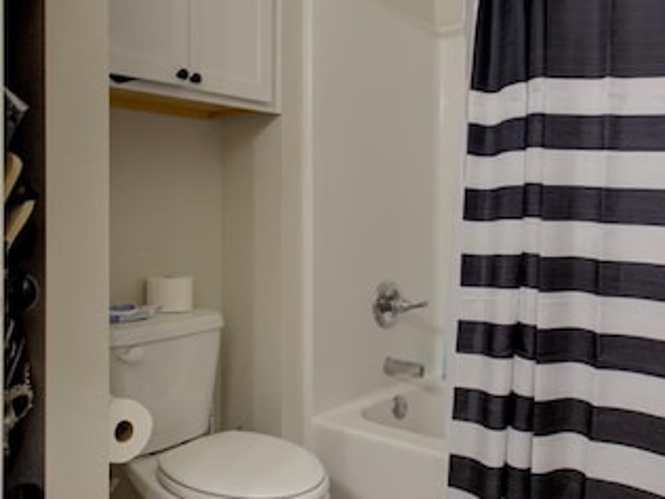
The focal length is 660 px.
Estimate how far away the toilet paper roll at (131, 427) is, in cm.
142.8
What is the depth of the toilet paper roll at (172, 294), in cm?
202.7
